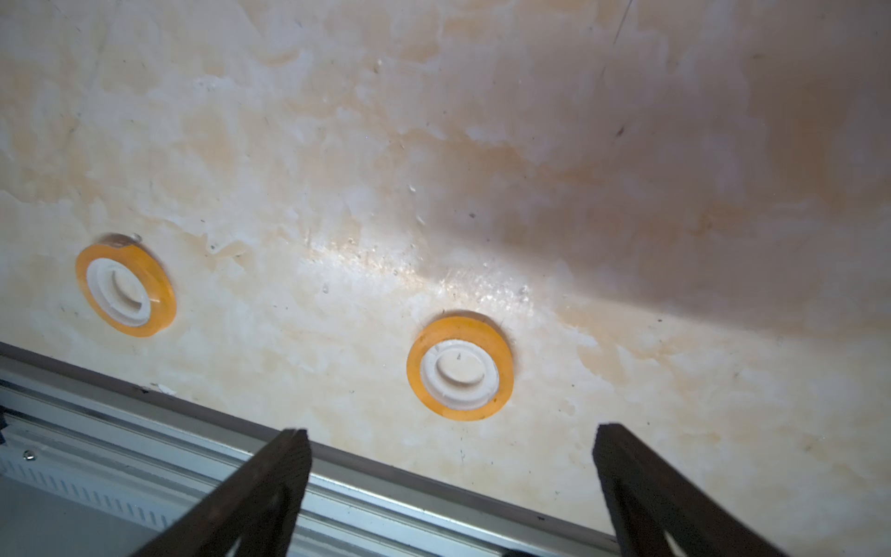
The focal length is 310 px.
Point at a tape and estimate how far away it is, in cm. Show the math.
Location: (465, 389)
Edges: (407, 368), (513, 368)
Apparent size = 513 − 407 = 106 px
Actual size ≈ 5.4 cm
Distance from the camera = focal length × actual size / apparent size = 310 × 5.4 / 106 = 15.8 cm
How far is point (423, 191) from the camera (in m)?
0.137
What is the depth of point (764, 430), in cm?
14.7
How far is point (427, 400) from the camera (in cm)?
16.8
